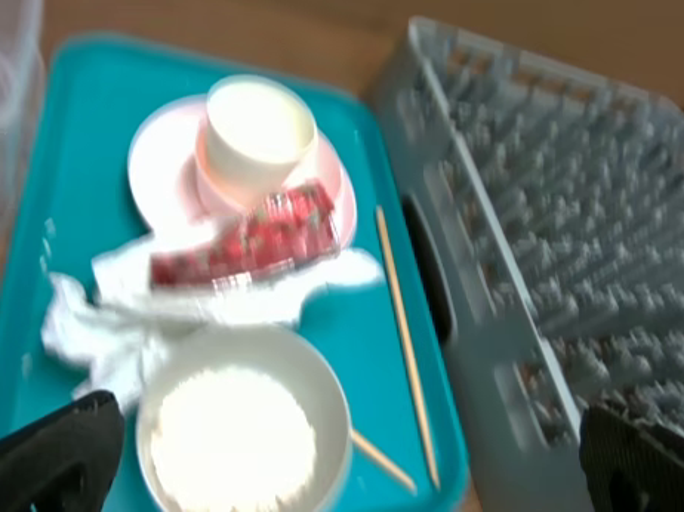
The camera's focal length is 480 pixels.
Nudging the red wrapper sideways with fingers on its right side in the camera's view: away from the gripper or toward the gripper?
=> Away from the gripper.
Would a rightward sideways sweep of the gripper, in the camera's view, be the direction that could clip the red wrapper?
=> No.
